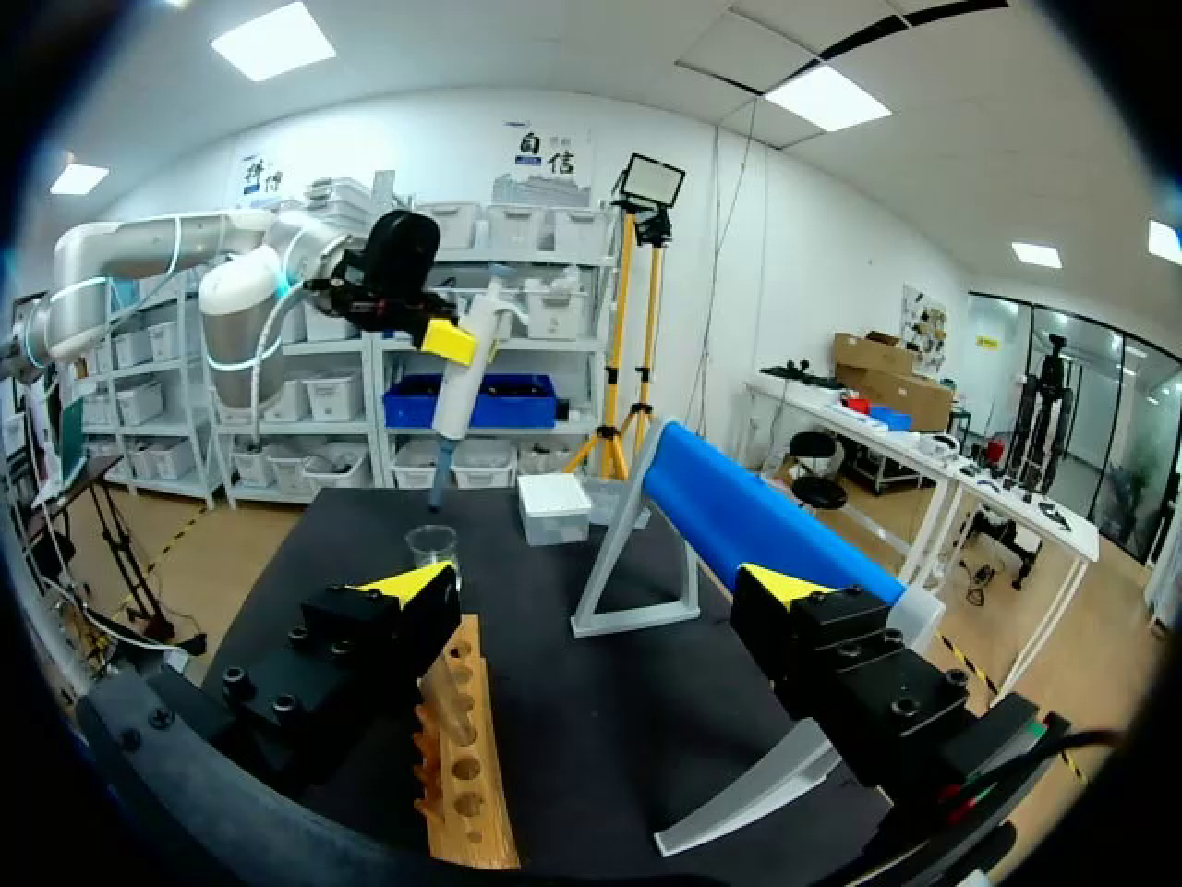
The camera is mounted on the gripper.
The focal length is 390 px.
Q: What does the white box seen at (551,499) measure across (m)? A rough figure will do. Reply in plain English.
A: The white box seen at (551,499) has a width of 0.11 meters.
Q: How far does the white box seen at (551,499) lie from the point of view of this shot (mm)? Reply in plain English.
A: The white box seen at (551,499) has a depth from the camera of 614 millimeters.
